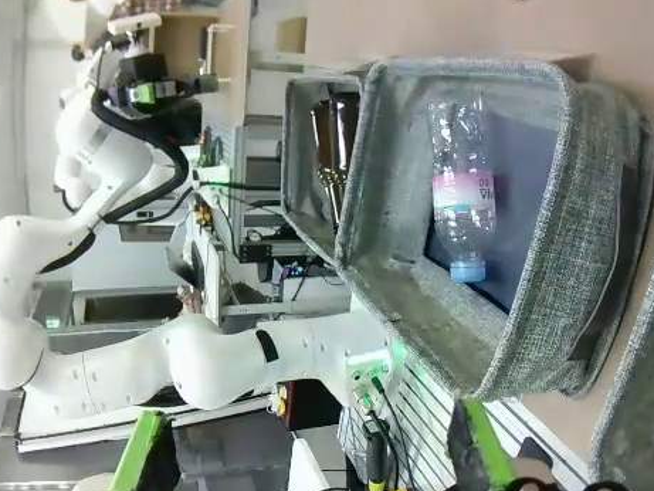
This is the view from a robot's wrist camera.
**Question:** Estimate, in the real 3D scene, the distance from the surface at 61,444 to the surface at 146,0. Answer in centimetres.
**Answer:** 351.5

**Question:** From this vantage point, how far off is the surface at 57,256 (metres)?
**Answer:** 0.765

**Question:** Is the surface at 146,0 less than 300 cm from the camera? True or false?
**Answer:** false

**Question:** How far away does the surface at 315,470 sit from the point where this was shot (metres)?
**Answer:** 1.020

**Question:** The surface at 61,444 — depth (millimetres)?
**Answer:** 2953

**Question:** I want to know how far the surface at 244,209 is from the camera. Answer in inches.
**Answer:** 88.7

